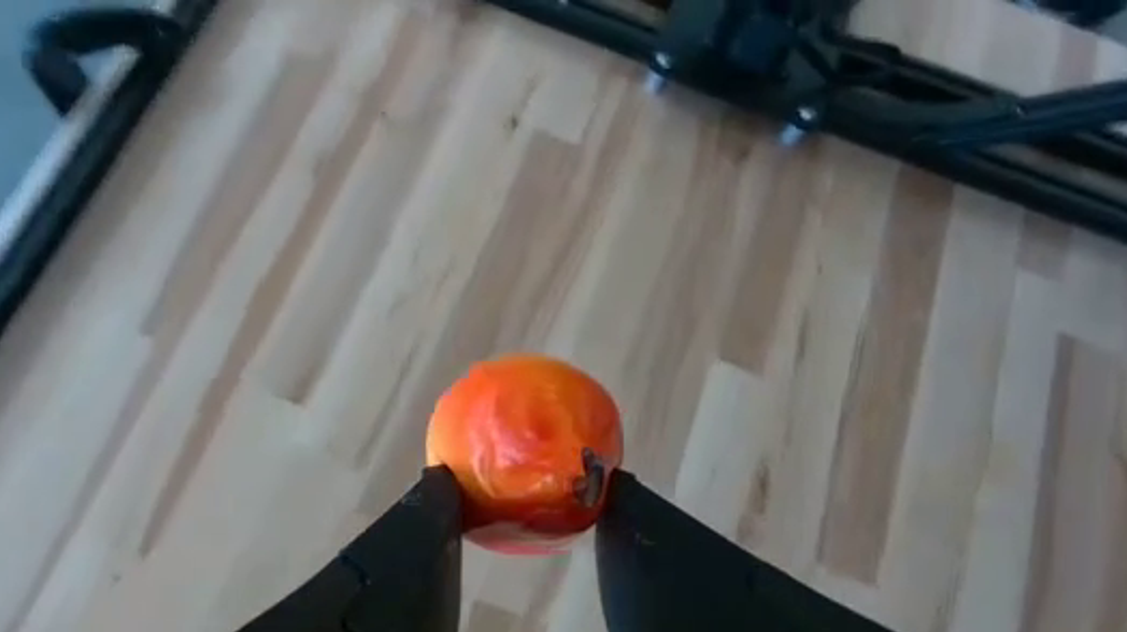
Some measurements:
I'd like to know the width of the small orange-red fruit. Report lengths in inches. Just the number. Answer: 1.2
